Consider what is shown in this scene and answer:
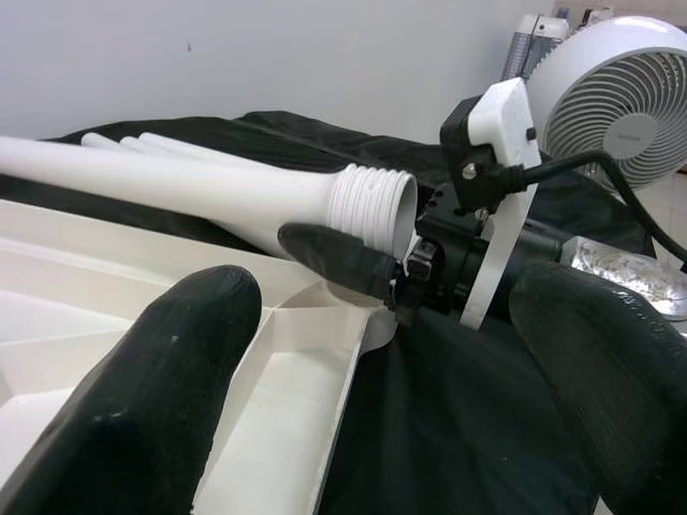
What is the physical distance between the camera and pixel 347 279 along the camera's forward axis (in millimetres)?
210

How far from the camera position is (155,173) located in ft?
0.86

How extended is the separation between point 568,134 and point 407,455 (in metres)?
0.56

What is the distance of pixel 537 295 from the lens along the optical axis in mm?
91

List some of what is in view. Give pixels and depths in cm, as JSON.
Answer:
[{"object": "shared threaded leg", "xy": [269, 192], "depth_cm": 23.3}]

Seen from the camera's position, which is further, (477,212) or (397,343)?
(397,343)

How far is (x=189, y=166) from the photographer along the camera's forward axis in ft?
0.85

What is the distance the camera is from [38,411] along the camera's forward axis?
0.660ft

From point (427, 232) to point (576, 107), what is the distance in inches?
19.94

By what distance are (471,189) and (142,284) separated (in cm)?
19.1

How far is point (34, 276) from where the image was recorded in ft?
0.86

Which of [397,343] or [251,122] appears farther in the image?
[251,122]

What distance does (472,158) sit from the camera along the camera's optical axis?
16.8 centimetres

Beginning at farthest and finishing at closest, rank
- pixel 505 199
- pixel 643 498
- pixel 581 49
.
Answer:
pixel 581 49
pixel 505 199
pixel 643 498

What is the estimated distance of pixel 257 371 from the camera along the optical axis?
0.23 metres

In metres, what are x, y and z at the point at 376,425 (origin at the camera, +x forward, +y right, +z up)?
(0.223, 0.014, -0.088)

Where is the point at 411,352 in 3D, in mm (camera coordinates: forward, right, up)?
(268, 39, -60)

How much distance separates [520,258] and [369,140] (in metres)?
0.47
